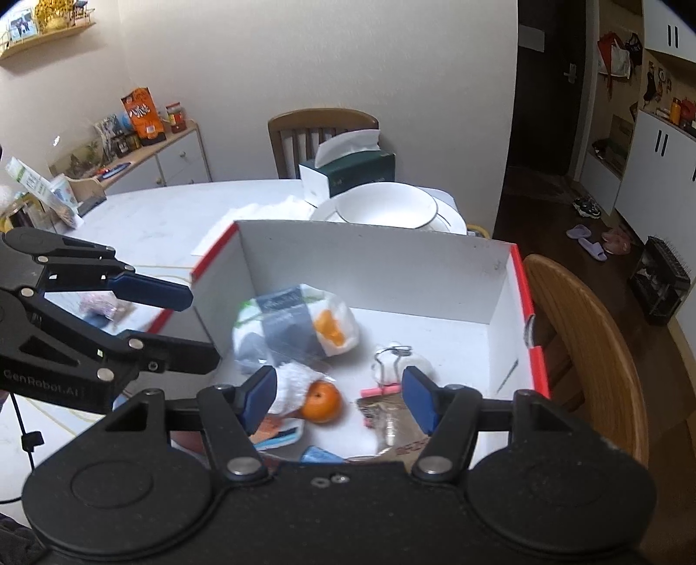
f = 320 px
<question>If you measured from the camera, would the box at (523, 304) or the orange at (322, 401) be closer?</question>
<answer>The box</answer>
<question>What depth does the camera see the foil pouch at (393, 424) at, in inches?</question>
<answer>Around 8.4 in</answer>
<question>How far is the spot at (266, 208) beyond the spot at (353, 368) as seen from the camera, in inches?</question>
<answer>Around 9.5 in</answer>
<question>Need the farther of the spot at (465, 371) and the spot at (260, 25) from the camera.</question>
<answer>The spot at (260, 25)</answer>
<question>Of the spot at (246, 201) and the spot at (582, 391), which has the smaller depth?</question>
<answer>The spot at (582, 391)</answer>
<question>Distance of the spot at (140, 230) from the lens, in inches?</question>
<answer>Around 21.9 in</answer>
